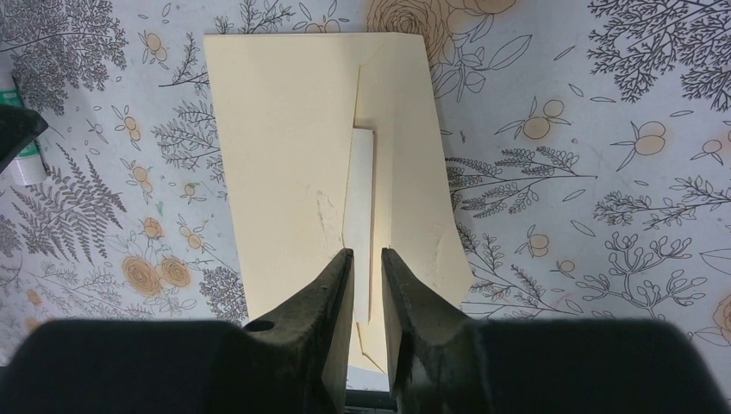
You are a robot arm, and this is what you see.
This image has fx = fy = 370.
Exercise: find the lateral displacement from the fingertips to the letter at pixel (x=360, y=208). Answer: left: 0.4 cm
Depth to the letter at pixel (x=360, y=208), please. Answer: 21.9 cm
